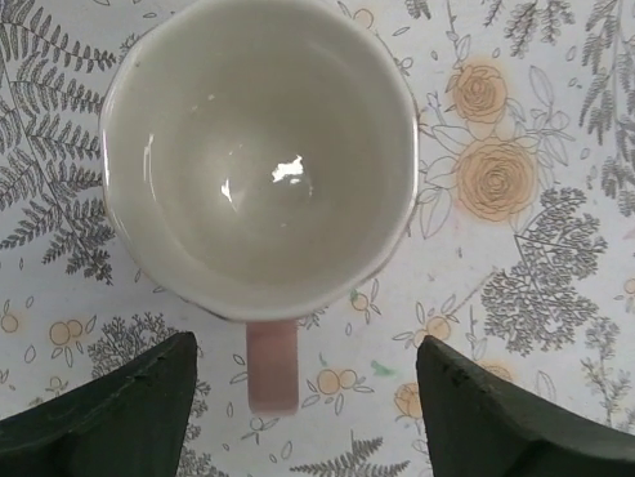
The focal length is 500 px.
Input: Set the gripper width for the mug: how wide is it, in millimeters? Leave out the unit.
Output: 80
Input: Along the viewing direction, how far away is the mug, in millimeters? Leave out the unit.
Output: 135
